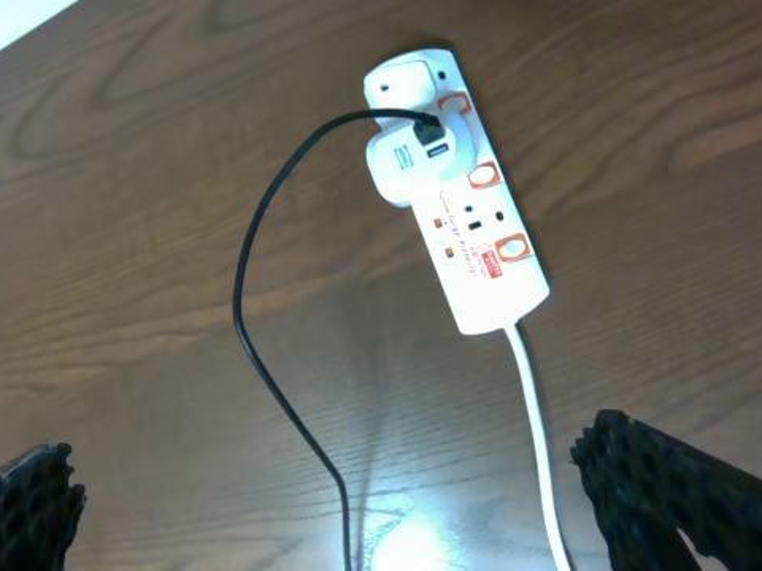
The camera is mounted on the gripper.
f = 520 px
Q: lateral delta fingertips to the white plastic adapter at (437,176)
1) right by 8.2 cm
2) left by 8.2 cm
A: 1
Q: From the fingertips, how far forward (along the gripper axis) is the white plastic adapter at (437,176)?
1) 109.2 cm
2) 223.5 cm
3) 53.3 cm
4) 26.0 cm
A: 4
